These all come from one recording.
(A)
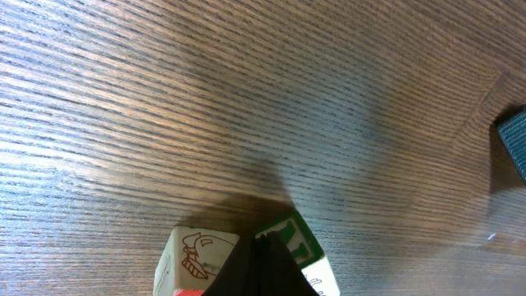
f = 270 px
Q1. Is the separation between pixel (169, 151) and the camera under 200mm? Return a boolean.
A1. True

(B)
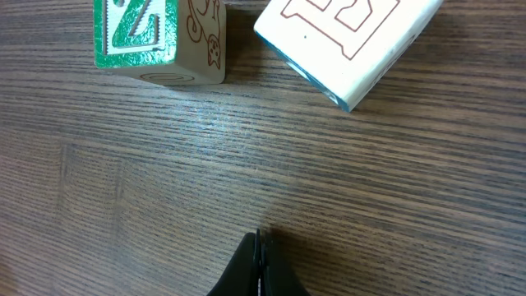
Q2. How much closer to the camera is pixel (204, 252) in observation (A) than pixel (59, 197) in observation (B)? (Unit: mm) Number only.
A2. 27

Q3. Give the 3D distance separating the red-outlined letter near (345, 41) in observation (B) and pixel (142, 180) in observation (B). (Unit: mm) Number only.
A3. 96

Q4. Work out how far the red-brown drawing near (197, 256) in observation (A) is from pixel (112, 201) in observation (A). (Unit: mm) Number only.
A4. 37

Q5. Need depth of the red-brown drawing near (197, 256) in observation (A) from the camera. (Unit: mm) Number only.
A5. 99

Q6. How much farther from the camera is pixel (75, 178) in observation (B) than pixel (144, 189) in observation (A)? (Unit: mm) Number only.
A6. 27

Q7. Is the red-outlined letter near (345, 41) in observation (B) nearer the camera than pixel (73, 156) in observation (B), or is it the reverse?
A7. red-outlined letter near (345, 41) in observation (B)

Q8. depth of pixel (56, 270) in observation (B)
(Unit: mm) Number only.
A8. 133

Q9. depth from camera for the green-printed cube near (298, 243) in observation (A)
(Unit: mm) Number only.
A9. 107

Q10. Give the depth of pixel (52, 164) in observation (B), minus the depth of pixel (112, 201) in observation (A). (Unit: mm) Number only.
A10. 33

